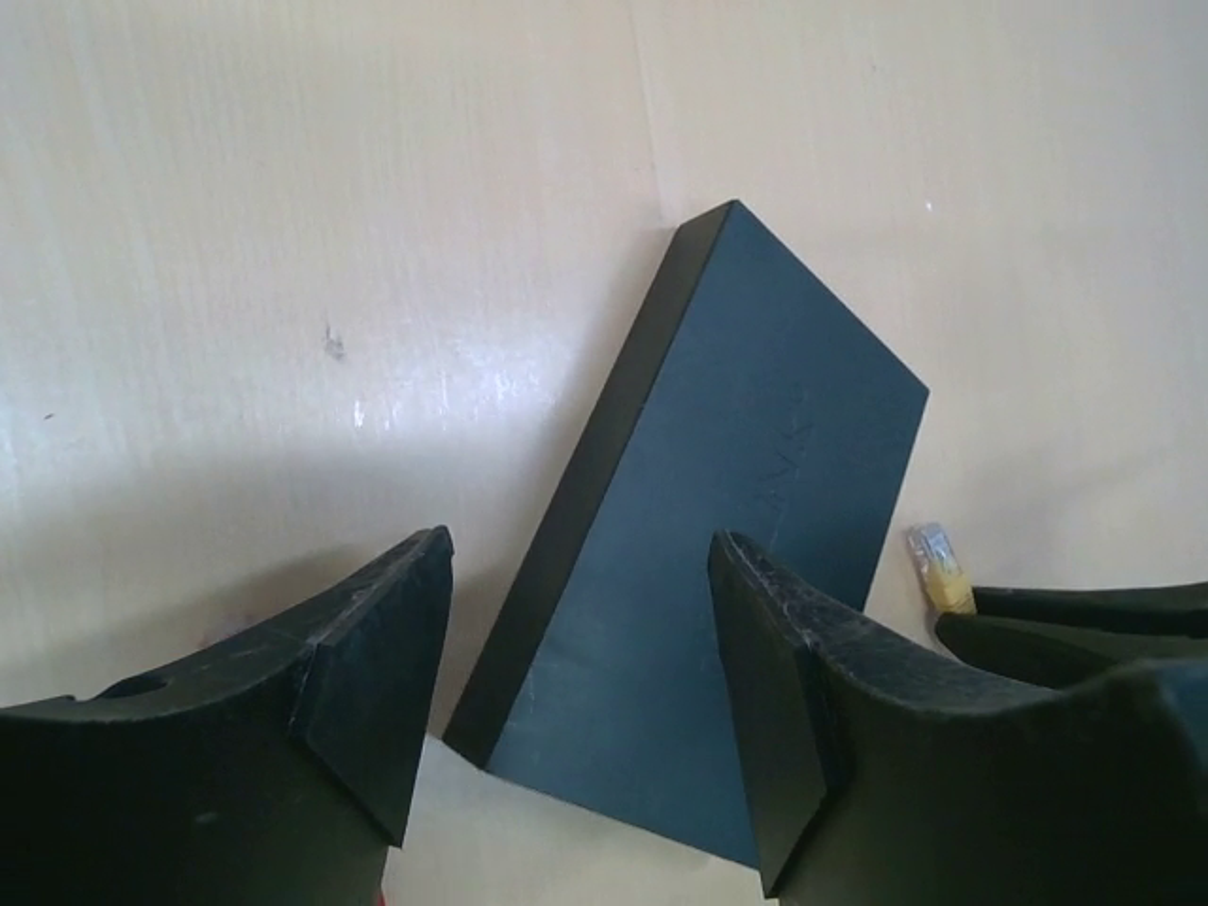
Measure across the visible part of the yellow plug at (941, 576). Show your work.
Real size ≈ 3.6 cm
Opposite edges: (915, 525), (960, 614)
Size in pixels = √((960 - 915)² + (614 - 525)²) = 100 px
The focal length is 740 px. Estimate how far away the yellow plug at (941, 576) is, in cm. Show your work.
Depth = focal length × real size / size in pixels = 740 × 3.6 / 100 = 26.6 cm
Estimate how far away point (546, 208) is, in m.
0.196
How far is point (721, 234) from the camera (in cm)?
19.7
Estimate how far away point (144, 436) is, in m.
0.143
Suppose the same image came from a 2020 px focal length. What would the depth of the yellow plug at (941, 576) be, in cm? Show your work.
Depth = focal length × real size / size in pixels = 2020 × 3.6 / 100 = 72.7 cm
